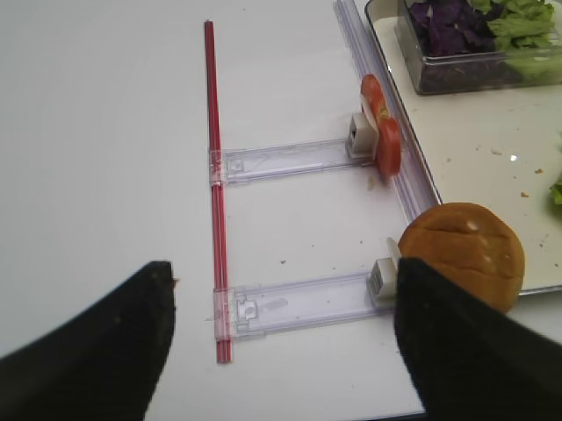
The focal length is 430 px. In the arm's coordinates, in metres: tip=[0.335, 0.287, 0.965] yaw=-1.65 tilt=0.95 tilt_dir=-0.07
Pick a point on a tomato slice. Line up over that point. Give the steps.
Tomato slice: pixel (389, 153)
Where the gripper would land: (285, 398)
Gap right in the image ≈ 0.087 m
Gap up in the image ≈ 0.171 m
Image right, in the arm's axes = (cos(yaw), sin(yaw)) = (cos(-1.65), sin(-1.65)) = (-0.079, -0.997)
Image up, in the arm's axes = (-sin(yaw), cos(yaw)) = (0.997, -0.079)
Move = gap right × image right + gap up × image up = 0.087 × (-0.079, -0.997) + 0.171 × (0.997, -0.079) = (0.164, -0.100) m
Target = tip + move = (0.335, 0.287) + (0.164, -0.100) = (0.499, 0.187) m
Length of the move = √(0.164² + (-0.100)²) = 0.192 m
Lined up to begin with (within 0.02 m)? 0.192 ≥ 0.02, so no
